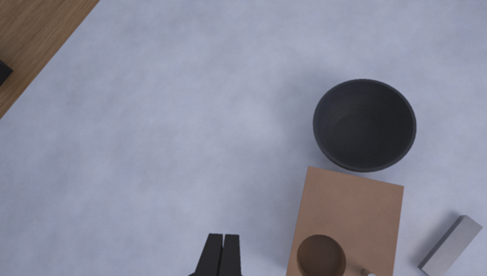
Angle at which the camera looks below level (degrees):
70 deg
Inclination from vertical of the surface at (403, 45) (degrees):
90 deg
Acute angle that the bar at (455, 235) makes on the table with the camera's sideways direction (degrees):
46 deg
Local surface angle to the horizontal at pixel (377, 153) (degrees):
46 deg
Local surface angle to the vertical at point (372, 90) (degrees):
14 deg
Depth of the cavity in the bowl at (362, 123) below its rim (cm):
4.3 centimetres
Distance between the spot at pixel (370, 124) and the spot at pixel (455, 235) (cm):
13.4 centimetres
